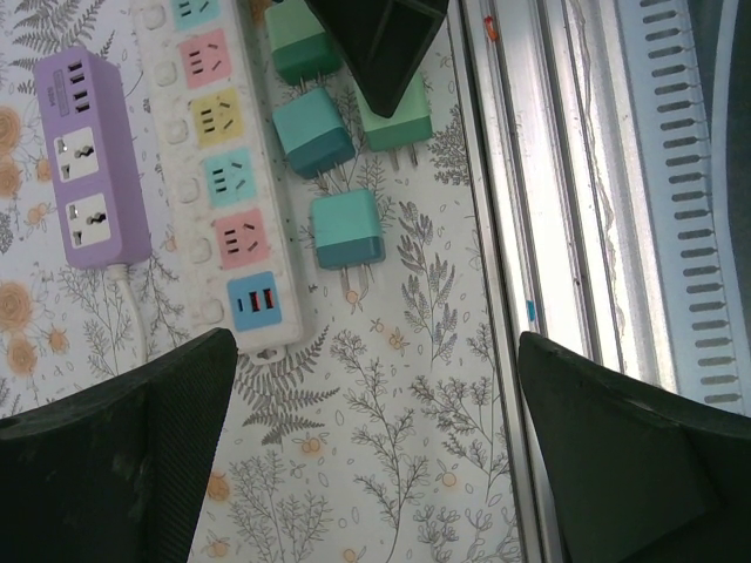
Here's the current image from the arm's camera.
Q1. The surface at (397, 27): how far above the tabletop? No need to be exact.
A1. 9 cm

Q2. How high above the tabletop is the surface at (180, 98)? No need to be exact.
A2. 3 cm

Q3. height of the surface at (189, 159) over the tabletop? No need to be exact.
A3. 3 cm

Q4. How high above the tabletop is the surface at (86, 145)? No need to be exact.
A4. 3 cm

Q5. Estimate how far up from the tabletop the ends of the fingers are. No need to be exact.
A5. 16 cm

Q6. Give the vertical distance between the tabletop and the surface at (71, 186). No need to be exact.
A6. 3 cm

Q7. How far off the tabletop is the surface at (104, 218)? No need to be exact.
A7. 3 cm

